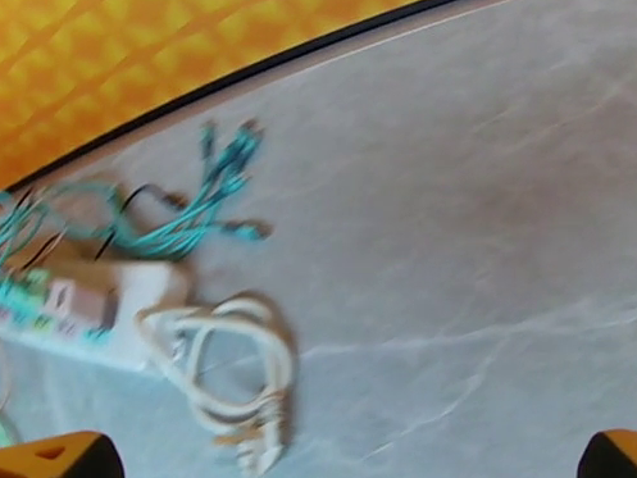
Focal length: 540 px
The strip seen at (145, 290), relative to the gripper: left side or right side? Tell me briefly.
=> Looks like left.
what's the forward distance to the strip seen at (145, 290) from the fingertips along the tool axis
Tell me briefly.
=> Around 22.8 centimetres forward.
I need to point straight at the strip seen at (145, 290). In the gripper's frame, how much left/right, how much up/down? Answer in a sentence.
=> It's 14.5 centimetres left and 14.6 centimetres down in the gripper's frame.
